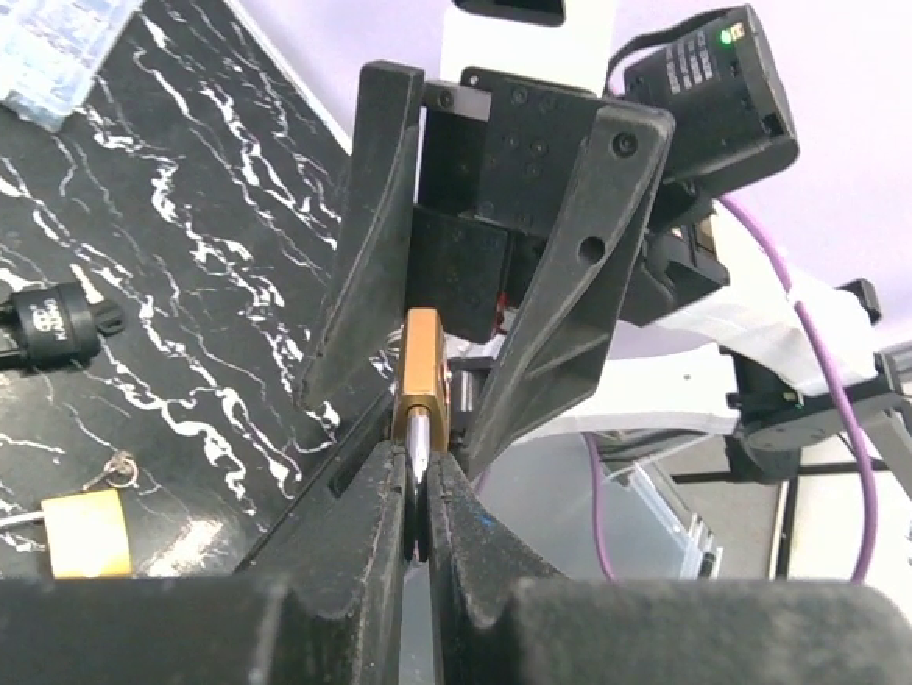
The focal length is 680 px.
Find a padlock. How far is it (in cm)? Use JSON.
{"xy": [50, 319], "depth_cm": 48.2}
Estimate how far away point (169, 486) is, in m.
0.527
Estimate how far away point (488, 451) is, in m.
0.207
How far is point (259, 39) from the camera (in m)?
0.744
